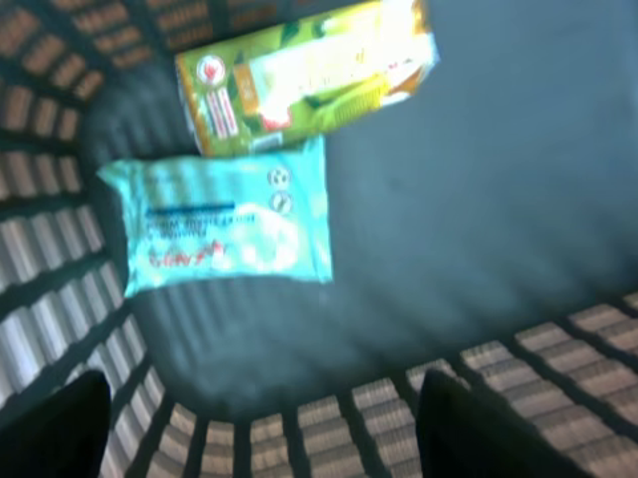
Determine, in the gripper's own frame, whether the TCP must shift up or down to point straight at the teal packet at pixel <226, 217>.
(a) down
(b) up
(a)
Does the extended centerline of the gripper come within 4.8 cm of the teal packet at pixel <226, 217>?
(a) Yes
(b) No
(a)
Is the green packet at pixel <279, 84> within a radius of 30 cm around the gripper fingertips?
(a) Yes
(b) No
(a)
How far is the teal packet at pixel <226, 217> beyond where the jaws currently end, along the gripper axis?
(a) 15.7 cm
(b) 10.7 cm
(a)
